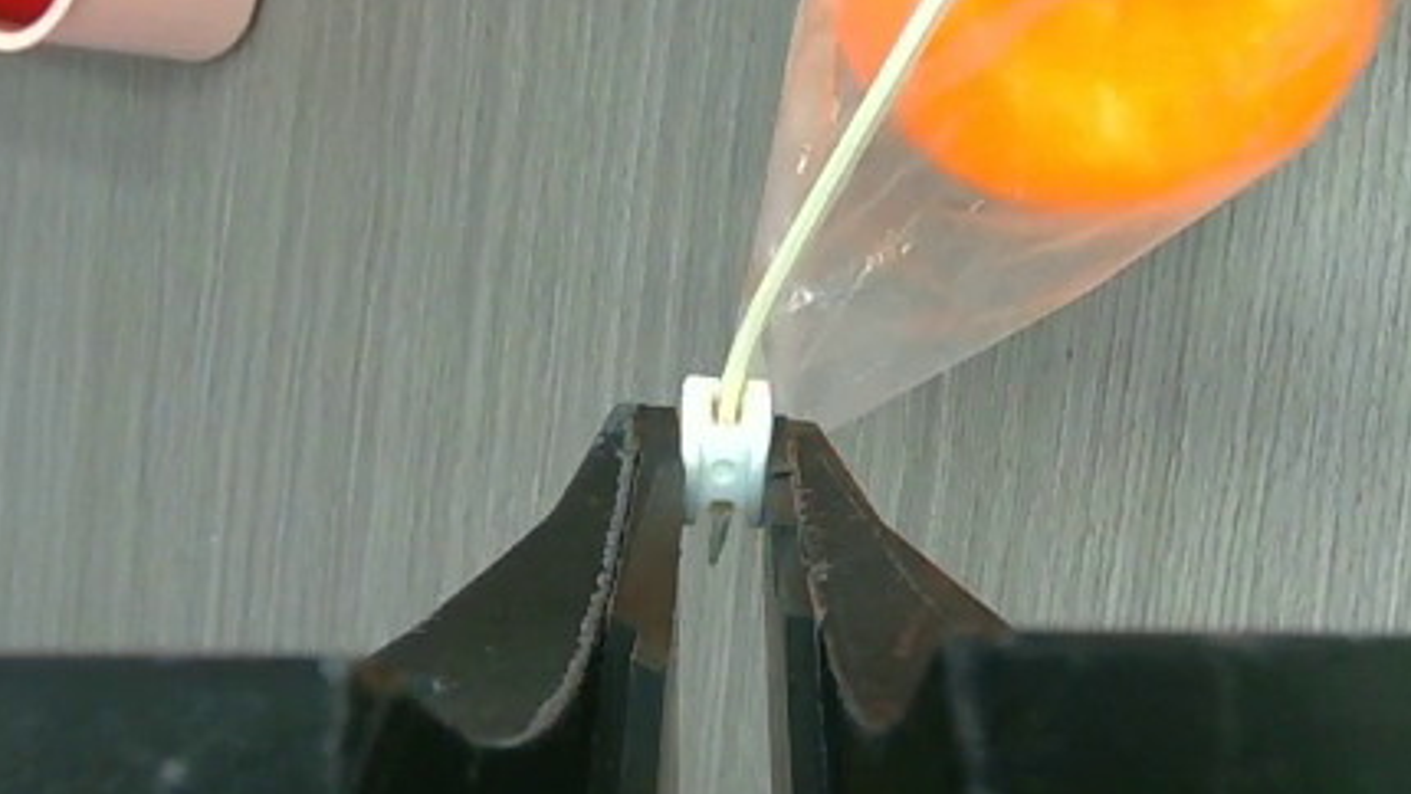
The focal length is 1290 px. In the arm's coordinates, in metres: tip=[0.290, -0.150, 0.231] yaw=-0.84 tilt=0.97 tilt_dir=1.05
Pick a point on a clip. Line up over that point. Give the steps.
Clip: pixel (726, 438)
Where the gripper would land: (1058, 373)
Offset right in the picture ≈ 0.007 m (measured parallel to the ground, though from here the point appears left of the landing spot)
Offset up in the picture ≈ 0.002 m
Picture right, in the arm's axes = (cos(yaw), sin(yaw)) = (cos(-0.84), sin(-0.84)) = (0.667, -0.745)
Picture up, in the arm's axes = (-sin(yaw), cos(yaw)) = (0.745, 0.667)
Move = offset right * picture right + offset up * picture up = 0.007 * (0.667, -0.745) + 0.002 * (0.745, 0.667) = (0.006, -0.004) m
Target = tip + move = (0.290, -0.150) + (0.006, -0.004) = (0.296, -0.154) m
Length of the move = sqrt(0.006^2 + (-0.004)^2) = 0.007 m
Lined up to begin with (within 0.02 m)? 0.007 < 0.02, so yes
